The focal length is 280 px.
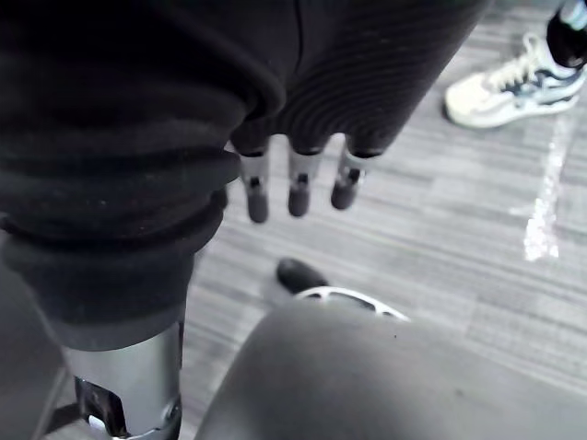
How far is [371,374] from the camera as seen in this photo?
107mm

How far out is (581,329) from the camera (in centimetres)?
47.7

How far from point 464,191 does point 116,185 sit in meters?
0.64

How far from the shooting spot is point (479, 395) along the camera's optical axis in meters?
0.14

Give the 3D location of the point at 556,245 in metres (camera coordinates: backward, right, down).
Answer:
(-0.516, 0.481, 0.047)

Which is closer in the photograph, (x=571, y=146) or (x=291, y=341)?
(x=291, y=341)

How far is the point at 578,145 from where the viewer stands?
0.55m

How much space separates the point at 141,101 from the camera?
0.135ft

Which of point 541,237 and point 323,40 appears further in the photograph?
point 541,237

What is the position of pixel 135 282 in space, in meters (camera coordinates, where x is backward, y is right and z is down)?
(-0.061, -0.036, 0.014)

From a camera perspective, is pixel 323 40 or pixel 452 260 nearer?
pixel 323 40

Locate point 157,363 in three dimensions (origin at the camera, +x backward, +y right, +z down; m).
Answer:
(-0.080, -0.041, 0.043)

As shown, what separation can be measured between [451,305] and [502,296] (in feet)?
0.29

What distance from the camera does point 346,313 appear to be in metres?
0.15

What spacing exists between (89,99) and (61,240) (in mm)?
29

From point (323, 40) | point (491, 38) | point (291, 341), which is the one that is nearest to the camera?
point (323, 40)

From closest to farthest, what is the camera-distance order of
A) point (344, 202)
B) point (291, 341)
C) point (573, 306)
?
1. point (291, 341)
2. point (344, 202)
3. point (573, 306)

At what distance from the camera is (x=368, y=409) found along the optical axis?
0.13 m

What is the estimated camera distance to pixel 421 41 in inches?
2.53

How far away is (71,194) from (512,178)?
695 mm

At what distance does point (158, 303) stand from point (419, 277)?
56.4 cm

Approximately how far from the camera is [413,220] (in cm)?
57.2

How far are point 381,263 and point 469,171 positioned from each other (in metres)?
0.26
